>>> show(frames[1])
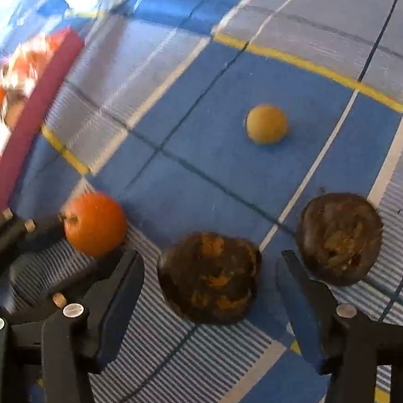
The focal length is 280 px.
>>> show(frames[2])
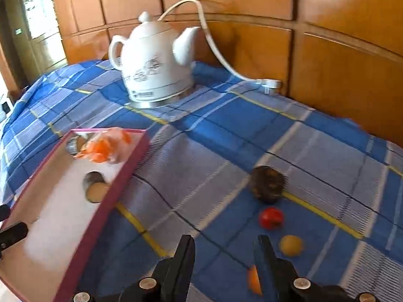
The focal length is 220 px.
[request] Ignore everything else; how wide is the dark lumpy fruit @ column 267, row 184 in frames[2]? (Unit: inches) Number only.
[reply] 1.7
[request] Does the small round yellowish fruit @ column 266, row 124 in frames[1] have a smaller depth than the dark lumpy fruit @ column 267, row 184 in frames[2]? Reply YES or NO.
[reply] YES
